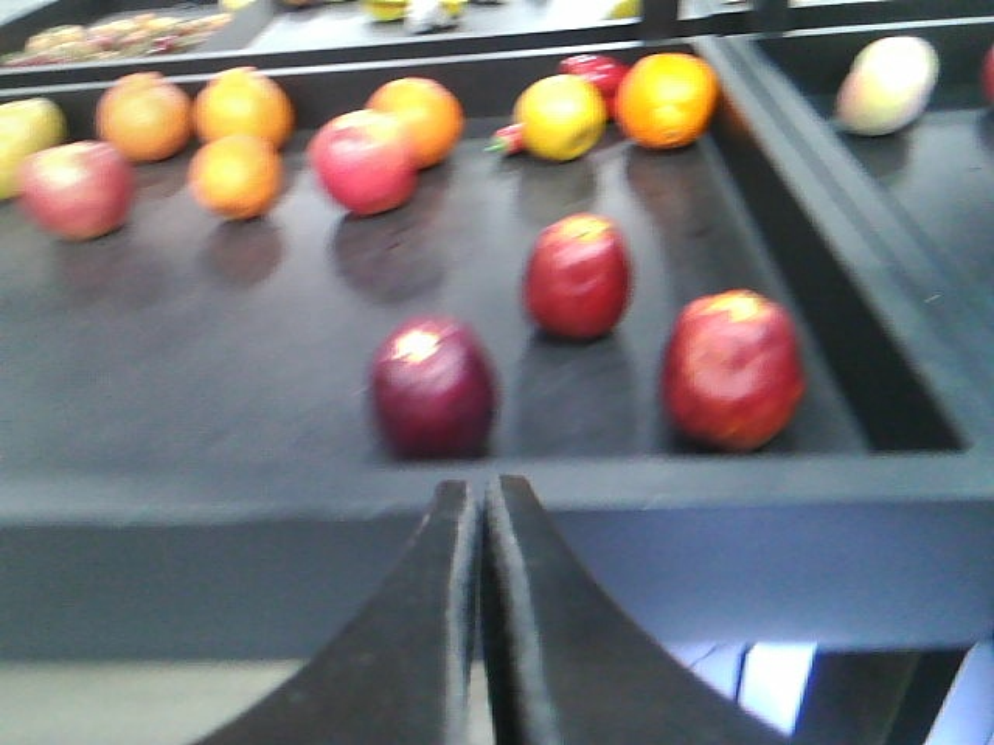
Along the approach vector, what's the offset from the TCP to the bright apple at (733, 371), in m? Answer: Still 0.261 m.
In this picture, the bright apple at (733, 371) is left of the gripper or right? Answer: Going by the photo, right.
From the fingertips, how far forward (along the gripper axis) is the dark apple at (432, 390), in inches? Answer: 10.5 in more.
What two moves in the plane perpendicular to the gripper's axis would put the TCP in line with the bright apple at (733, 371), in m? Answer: Move 0.138 m to the right and 0.090 m down.
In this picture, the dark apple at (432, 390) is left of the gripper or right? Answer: I'm going with left.
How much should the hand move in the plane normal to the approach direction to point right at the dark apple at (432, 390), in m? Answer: The in-plane displacement from the gripper axis to the dark apple at (432, 390) amounts to 0.019 m to the left and 0.103 m down.
